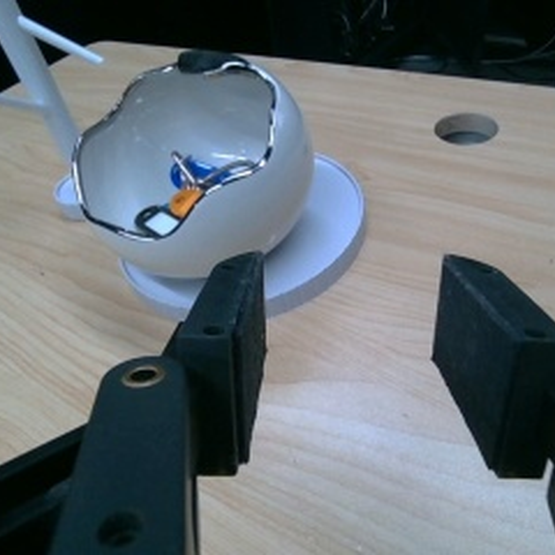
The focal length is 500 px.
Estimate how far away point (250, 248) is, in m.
0.266
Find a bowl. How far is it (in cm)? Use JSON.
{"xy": [195, 160], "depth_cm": 34.6}
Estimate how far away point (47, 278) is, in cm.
34.7
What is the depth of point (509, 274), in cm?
29.0
